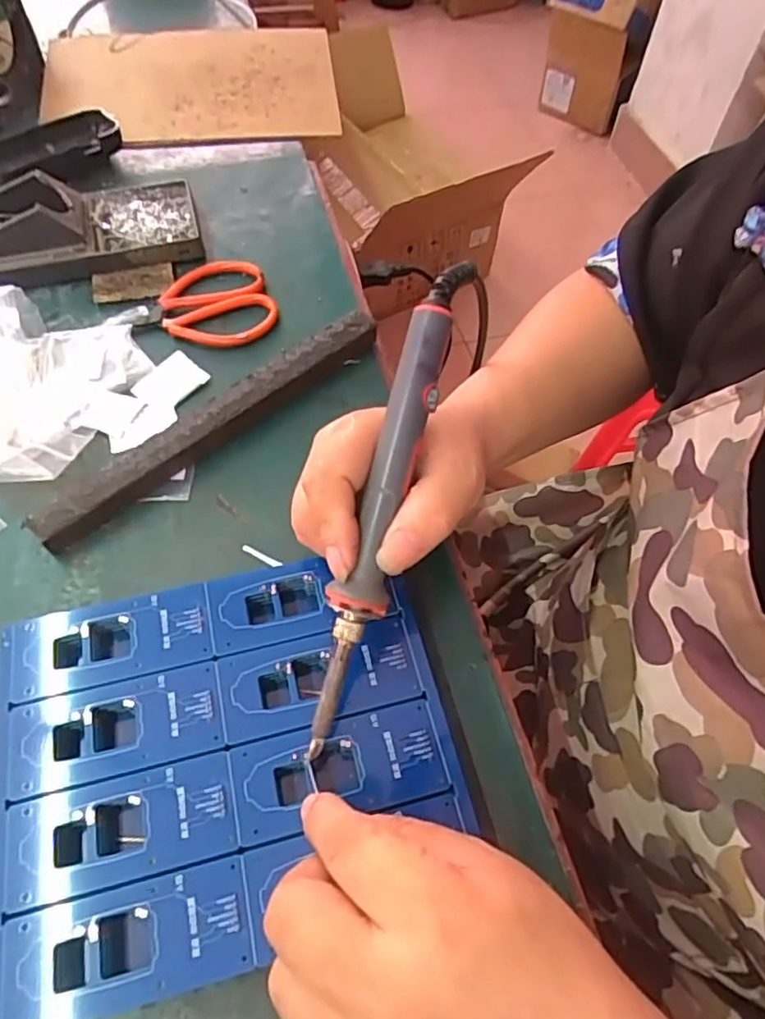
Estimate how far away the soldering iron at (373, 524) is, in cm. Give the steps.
Edge pixels: (467, 261), (310, 769)
Real size across the line of sight ≈ 23.2 cm
Apparent size = sqrt((467 - 310)^2 + (769 - 261)^2) = 532 px
Focal length ≈ 630 px
Distance = focal length * real size / apparent size = 630 * 23.2 / 532 = 27.5 cm
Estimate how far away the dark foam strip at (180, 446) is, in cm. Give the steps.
Edge pixels: (37, 538), (369, 318)
Real size across the line of sight ≈ 23.9 cm
Apparent size = sqrt((369 - 37)^2 + (538 - 318)^2) = 398 px
Distance = focal length * real size / apparent size = 630 * 23.9 / 398 = 37.8 cm
